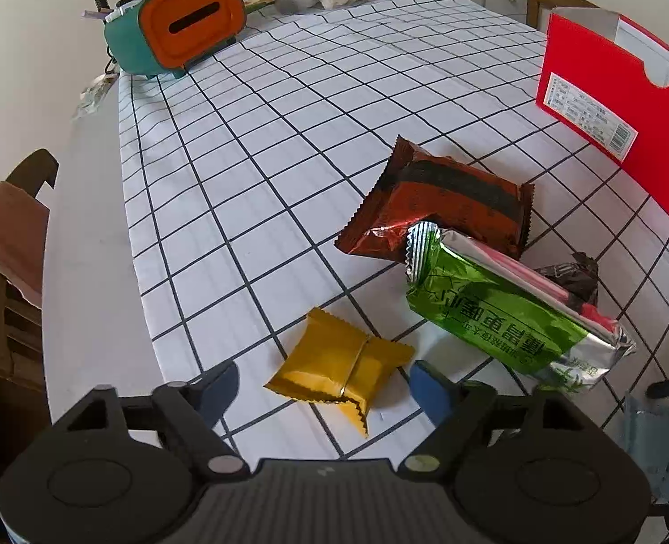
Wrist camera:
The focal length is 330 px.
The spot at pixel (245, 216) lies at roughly 231 mm from the camera.
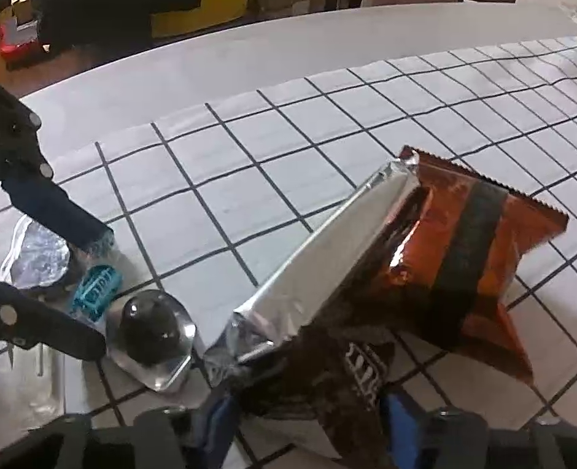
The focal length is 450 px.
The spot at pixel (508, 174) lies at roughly 266 mm from the camera.
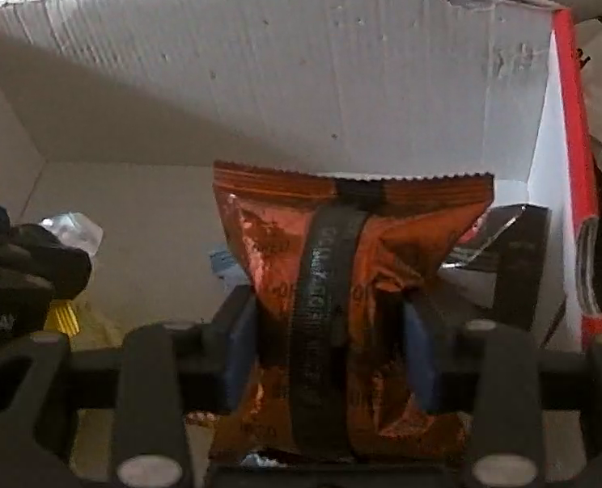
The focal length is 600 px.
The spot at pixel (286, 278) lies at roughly 131 mm from the camera.
